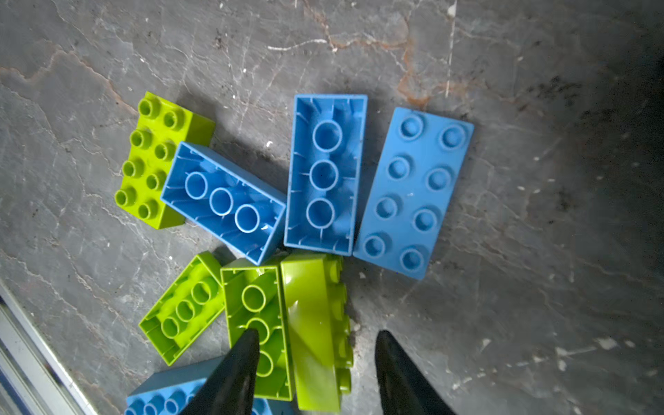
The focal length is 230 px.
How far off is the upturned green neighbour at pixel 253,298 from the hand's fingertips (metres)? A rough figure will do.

0.04 m

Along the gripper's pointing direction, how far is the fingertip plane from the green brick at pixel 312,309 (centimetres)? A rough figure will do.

1 cm

